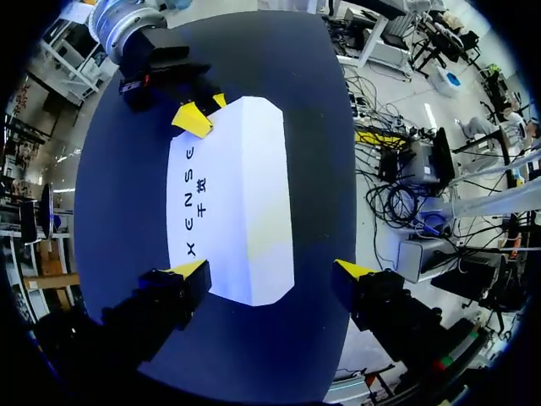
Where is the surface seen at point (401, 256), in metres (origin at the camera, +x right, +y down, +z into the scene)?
(0.751, 0.339, 0.799)

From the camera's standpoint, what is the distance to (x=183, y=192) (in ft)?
0.628

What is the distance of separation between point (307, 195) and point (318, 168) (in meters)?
0.042

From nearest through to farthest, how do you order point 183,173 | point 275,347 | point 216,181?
1. point 216,181
2. point 183,173
3. point 275,347

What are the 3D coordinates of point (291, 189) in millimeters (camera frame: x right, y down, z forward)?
(26, -12, 242)

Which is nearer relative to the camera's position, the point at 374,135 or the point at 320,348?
the point at 320,348

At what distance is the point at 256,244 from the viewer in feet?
0.462

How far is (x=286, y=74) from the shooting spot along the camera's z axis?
10.41 inches

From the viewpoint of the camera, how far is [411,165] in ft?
2.502

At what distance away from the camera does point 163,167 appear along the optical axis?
254 mm

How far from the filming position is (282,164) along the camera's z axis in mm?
171

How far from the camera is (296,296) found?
226mm

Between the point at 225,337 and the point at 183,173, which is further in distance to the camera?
the point at 225,337

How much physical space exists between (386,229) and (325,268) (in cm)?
85.8

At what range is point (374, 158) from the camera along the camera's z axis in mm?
908

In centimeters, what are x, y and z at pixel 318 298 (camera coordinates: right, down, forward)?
(6.7, 14.4, 22.4)

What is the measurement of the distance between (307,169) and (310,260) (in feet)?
0.416

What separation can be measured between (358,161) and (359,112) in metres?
0.416

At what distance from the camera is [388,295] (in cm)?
5.8

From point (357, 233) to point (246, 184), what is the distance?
0.896m

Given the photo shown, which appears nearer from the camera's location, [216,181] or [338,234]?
[216,181]

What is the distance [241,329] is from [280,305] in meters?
0.078

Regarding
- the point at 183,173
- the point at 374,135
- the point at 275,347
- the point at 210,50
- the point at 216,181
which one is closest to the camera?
the point at 216,181
